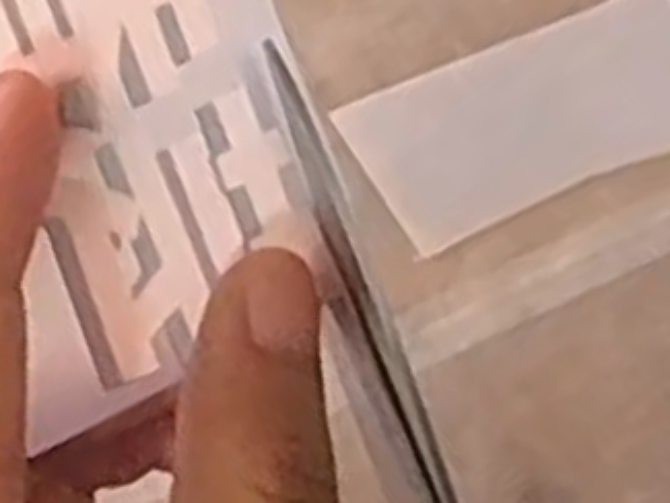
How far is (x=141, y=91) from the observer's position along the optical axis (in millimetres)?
178

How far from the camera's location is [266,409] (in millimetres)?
176

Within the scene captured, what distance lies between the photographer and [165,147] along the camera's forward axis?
18.1cm

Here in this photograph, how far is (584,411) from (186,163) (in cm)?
19.9

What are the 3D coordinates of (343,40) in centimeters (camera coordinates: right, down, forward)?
(0.2, -6.0, 41.2)

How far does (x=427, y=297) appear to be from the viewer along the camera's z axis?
372mm

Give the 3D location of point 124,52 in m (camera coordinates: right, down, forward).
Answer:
(-0.026, -0.024, 0.176)

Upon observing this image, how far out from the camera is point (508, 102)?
0.40 metres

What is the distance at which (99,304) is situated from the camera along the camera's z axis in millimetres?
181

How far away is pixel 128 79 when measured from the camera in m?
0.18

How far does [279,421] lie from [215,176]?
32 millimetres

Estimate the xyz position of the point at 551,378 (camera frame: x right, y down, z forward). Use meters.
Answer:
(0.053, 0.031, 0.362)

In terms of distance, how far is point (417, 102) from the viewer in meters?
0.40

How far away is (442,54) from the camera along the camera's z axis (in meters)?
0.41
